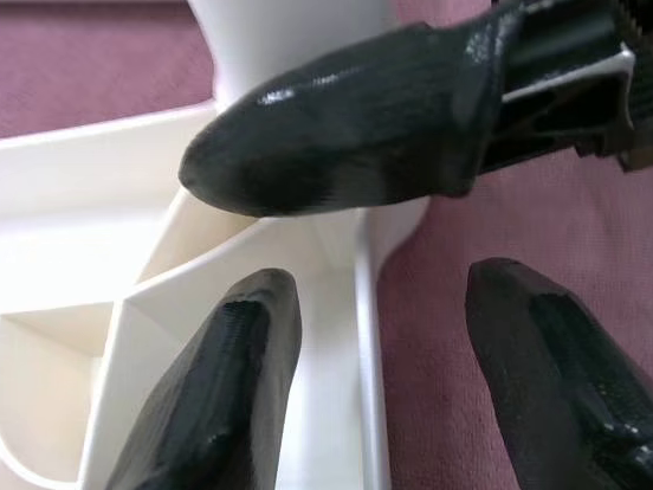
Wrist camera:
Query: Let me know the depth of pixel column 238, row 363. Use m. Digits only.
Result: 0.065
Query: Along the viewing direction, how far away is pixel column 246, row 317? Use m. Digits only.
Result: 0.073
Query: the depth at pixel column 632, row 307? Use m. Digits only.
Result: 0.117
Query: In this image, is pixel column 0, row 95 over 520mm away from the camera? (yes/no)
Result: no
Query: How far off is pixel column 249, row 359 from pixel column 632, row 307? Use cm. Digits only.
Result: 10.1
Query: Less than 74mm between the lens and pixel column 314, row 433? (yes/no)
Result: no
